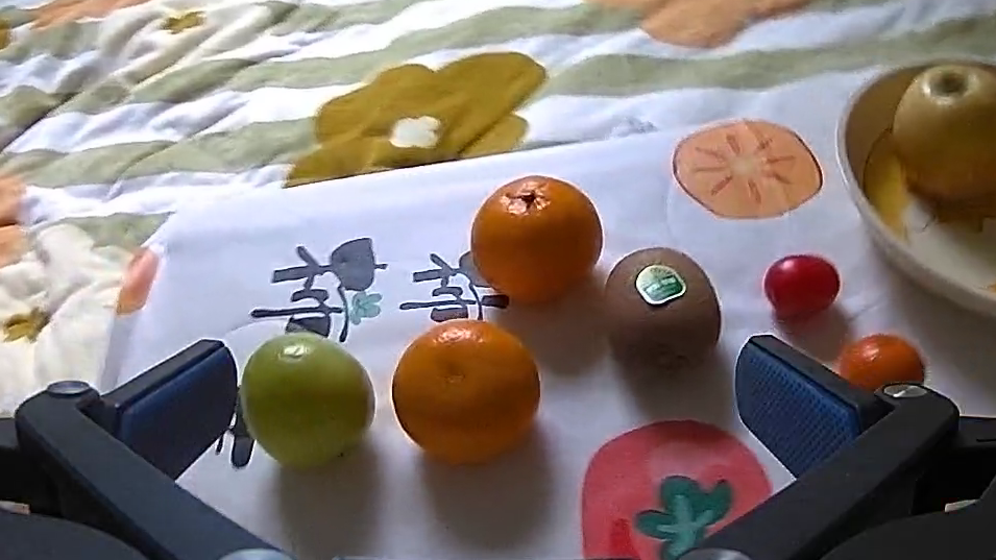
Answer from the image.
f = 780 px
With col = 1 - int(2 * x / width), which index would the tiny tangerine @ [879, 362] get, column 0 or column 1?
Column 0.
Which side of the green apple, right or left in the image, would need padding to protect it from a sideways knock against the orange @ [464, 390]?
Right.
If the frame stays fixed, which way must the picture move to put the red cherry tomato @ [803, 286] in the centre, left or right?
Left.
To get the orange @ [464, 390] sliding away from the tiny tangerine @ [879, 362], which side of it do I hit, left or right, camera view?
Right.
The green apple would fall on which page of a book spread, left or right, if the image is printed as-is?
Left.
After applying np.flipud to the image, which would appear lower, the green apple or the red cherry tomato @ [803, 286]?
The red cherry tomato.
